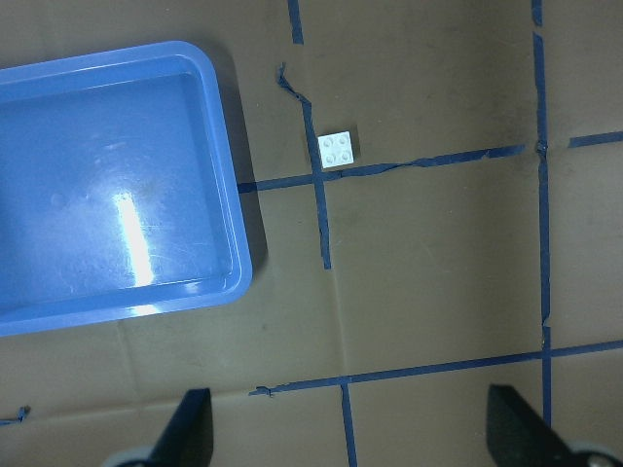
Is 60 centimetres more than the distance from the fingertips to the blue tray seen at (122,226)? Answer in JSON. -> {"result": true}
